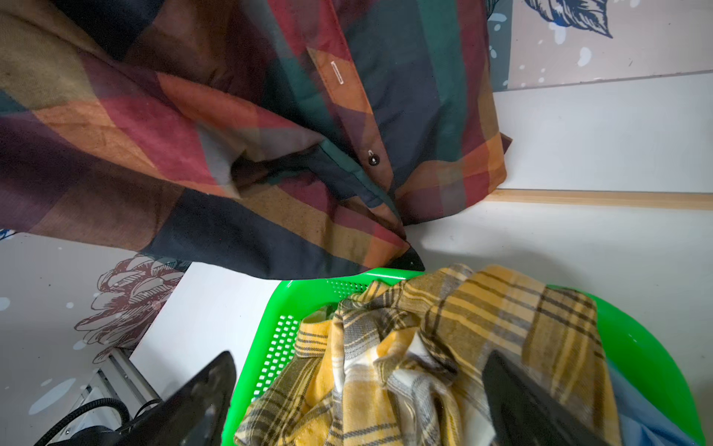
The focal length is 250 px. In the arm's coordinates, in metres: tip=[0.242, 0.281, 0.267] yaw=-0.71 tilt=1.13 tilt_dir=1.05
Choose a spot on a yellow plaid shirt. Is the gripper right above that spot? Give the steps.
Yellow plaid shirt: pixel (444, 348)
Where the gripper would land: (412, 386)
Offset right in the image ≈ 0.023 m
Offset up in the image ≈ 0.024 m
Image right, in the arm's axes = (cos(yaw), sin(yaw)) = (cos(-0.71), sin(-0.71)) = (0.758, -0.652)
Image up, in the arm's axes = (-sin(yaw), cos(yaw)) = (0.652, 0.758)
Move = offset right × image right + offset up × image up = 0.023 × (0.758, -0.652) + 0.024 × (0.652, 0.758) = (0.033, 0.003) m
New position = tip + move = (0.242, 0.281) + (0.033, 0.003) = (0.275, 0.284) m
Length of the move = √(0.033² + 0.003²) = 0.033 m
Lined up (within 0.02 m)? 0.033 ≥ 0.02, so no
